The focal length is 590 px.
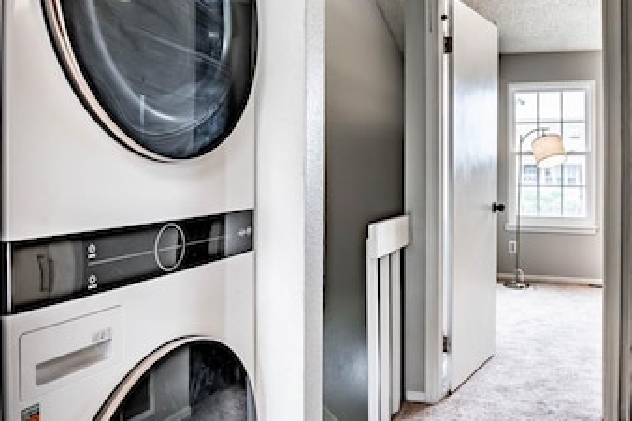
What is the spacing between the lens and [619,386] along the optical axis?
2.61 meters

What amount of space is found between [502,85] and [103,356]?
18.0 feet

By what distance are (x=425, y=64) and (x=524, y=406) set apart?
1764mm

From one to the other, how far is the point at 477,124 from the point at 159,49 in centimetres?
268

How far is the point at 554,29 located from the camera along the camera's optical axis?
4.91 m

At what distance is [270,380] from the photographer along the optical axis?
51.5 inches

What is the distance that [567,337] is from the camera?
3925mm

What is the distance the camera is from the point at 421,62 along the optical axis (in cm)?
295

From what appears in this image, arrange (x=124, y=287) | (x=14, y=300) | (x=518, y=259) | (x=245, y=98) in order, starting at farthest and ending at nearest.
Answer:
(x=518, y=259), (x=245, y=98), (x=124, y=287), (x=14, y=300)

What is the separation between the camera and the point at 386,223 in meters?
2.62

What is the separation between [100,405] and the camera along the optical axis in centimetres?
89

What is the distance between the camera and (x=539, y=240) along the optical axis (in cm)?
571

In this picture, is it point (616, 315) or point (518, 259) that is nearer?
point (616, 315)

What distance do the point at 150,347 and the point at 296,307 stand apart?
367 mm

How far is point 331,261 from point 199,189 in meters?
1.18

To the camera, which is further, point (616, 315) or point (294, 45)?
point (616, 315)

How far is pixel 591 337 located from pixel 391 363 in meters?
1.87

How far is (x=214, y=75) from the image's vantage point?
42.7 inches

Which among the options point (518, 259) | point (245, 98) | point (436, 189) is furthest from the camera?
point (518, 259)

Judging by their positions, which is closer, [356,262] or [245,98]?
[245,98]

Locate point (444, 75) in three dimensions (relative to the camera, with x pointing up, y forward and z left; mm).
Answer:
(688, 2932, -657)

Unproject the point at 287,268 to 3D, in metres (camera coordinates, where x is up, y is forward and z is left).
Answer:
(-0.12, 1.28, 0.06)

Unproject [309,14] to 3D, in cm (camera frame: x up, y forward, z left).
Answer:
(43, 128, 1)
